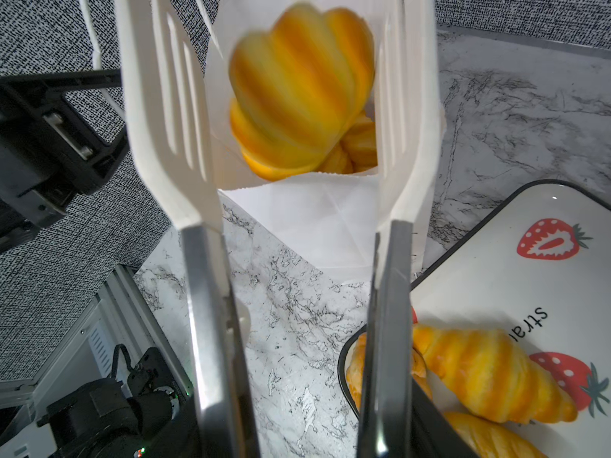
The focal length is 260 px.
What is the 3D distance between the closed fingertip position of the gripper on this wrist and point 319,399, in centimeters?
29.1

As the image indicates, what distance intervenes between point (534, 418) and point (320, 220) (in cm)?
27.8

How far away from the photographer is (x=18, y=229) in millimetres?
155

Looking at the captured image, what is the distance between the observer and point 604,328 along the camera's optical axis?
9.91 inches

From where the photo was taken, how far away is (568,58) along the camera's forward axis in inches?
13.52

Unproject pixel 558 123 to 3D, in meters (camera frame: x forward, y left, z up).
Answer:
(0.325, -0.335, 0.131)

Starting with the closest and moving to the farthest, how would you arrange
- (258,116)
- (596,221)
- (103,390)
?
1. (258,116)
2. (596,221)
3. (103,390)

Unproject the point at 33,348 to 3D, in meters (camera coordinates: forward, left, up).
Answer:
(0.549, 0.556, -0.228)

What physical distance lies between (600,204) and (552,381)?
0.621 ft

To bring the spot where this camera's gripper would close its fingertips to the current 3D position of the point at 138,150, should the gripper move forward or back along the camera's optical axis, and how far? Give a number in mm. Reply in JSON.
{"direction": "back", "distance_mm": 32}

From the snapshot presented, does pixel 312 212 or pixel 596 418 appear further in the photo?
pixel 596 418

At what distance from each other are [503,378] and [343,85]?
0.28 metres

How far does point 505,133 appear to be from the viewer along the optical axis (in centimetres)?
34.7

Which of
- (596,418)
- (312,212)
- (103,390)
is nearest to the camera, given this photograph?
(312,212)

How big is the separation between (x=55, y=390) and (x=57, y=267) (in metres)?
0.24

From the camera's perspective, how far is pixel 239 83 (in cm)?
11.8

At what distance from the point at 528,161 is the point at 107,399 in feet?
1.98

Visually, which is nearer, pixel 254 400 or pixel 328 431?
pixel 328 431

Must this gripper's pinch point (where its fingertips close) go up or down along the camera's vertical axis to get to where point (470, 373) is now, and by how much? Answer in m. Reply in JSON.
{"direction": "down", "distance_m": 0.082}

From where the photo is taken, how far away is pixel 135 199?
54.2cm

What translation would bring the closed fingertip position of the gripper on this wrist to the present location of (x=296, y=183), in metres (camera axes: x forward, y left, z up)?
(0.037, 0.013, 0.071)

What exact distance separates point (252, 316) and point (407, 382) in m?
0.38

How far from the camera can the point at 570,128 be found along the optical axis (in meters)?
0.32

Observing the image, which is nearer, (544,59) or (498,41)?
(544,59)

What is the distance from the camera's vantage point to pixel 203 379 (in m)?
0.06

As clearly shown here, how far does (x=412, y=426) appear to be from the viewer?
70 mm

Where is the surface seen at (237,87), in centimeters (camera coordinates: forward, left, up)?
(11.9, 3.2, 6.2)
